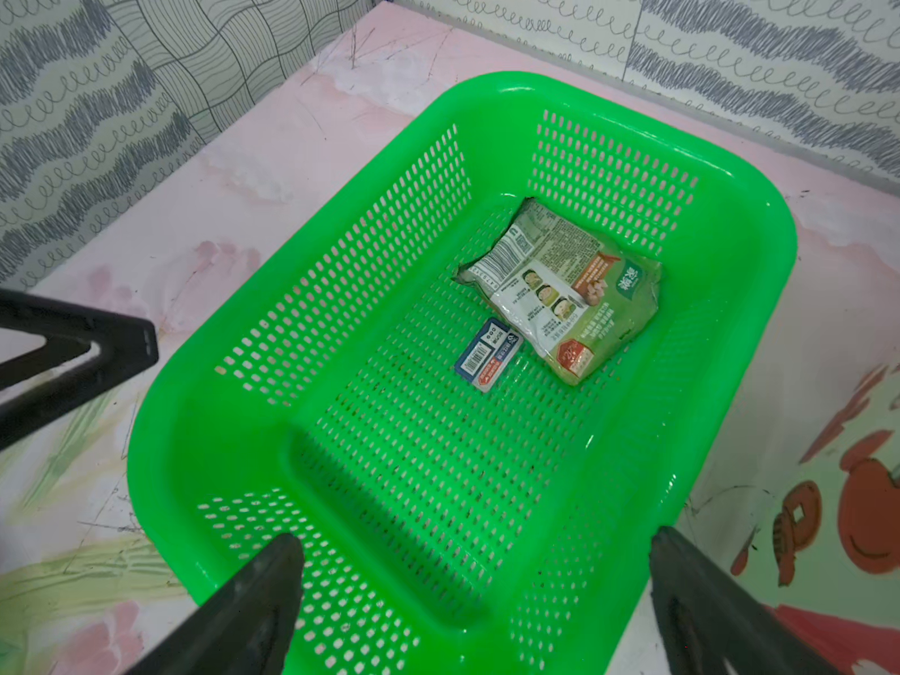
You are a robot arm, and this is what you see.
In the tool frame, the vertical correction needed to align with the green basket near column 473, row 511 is 5.3 inches down.
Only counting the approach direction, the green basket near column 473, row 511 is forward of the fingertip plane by 4.8 inches.
